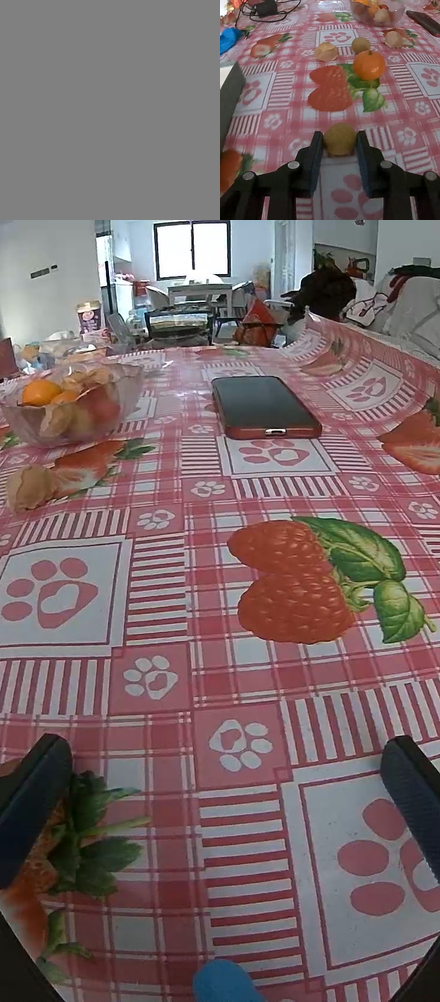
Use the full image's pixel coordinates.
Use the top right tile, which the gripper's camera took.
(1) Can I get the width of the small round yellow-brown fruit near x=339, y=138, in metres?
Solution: approx. 0.024m
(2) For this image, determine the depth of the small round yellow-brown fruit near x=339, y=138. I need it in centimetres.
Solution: approx. 10.5cm
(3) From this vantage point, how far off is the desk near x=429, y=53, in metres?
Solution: approx. 0.223m
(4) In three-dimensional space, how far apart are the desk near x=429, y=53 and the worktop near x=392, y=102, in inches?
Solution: approx. 5.8in
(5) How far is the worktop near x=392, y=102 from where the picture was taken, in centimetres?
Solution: approx. 15.3cm
